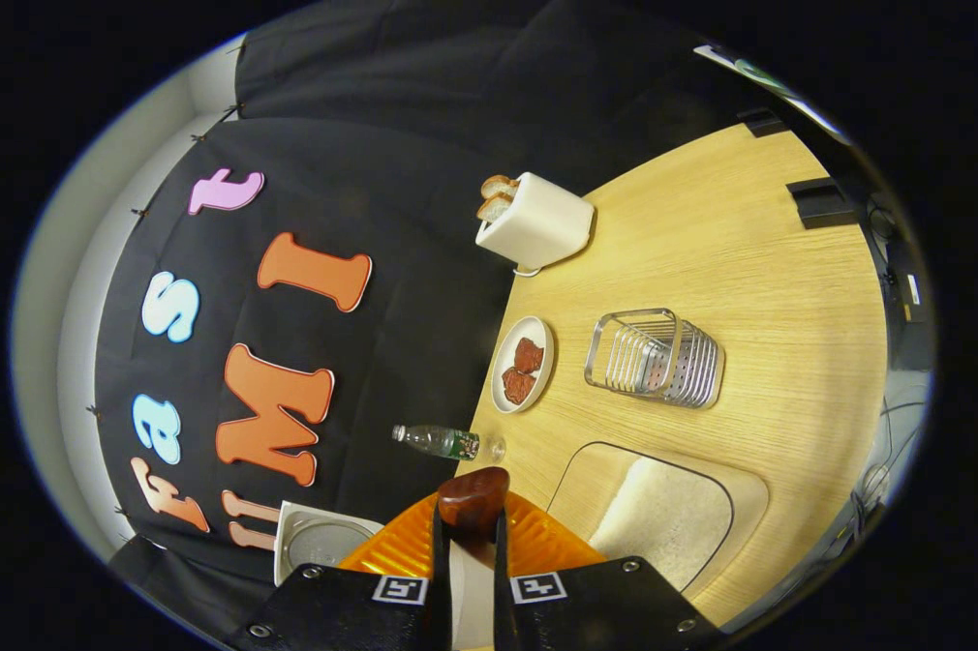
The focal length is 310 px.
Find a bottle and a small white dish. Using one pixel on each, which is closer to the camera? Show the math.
Bottle: pixel (451, 443), depth ≈ 53.4 cm
Small white dish: pixel (529, 327), depth ≈ 60.3 cm
Depths: 53.4 < 60.3
Closer: bottle
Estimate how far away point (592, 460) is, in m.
0.350
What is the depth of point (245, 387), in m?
0.632
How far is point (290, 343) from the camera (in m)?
0.673
